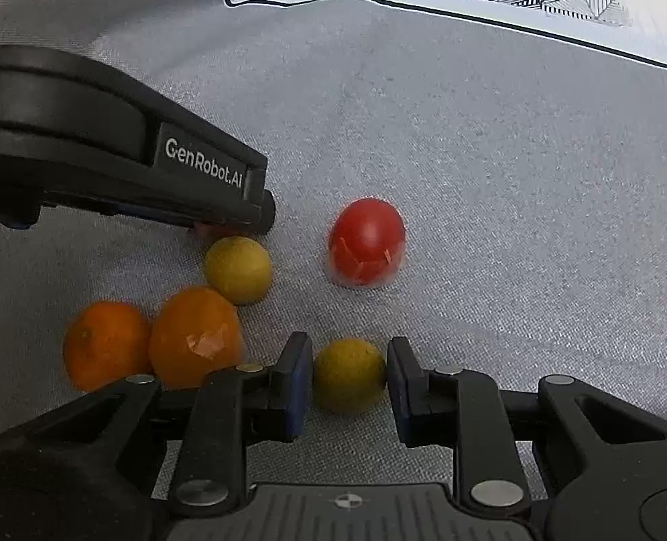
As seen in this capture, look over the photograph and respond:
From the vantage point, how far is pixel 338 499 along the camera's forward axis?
5.7 cm

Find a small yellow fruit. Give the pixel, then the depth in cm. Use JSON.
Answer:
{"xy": [349, 374], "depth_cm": 14.6}

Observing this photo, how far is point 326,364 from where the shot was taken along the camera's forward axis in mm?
149

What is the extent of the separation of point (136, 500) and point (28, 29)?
0.820 ft

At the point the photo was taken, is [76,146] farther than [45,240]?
No

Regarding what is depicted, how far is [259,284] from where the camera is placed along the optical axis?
0.612 feet

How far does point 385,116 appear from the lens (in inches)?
9.61

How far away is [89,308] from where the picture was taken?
17.3 centimetres

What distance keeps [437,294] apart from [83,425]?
144mm

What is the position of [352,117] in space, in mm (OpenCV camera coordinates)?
(9, -77, 245)

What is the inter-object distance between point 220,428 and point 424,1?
31.2cm

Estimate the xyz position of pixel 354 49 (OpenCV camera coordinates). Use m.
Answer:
(0.012, -0.129, 0.273)

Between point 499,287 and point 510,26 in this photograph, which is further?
point 510,26

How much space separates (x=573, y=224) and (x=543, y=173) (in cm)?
3.1

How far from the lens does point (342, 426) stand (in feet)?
0.55

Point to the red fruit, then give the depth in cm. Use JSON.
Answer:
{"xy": [366, 242], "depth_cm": 17.9}

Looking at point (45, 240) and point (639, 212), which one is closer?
point (639, 212)

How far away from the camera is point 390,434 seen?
0.17 metres

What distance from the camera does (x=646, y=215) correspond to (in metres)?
0.20
